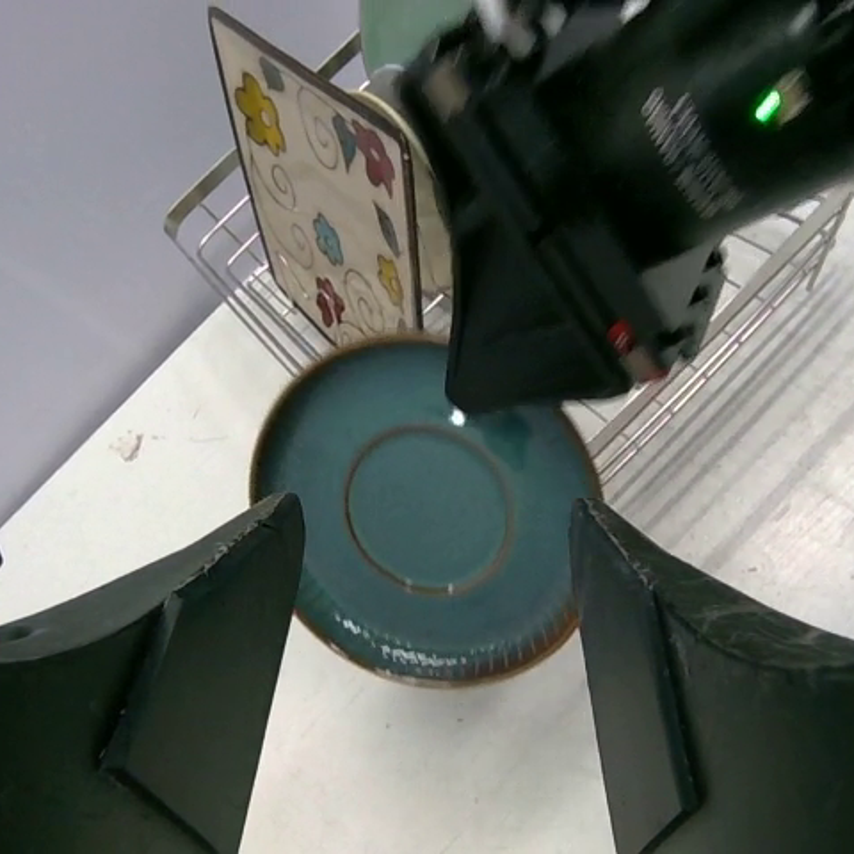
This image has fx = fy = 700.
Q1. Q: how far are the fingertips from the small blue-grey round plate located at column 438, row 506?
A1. about 5.2 in

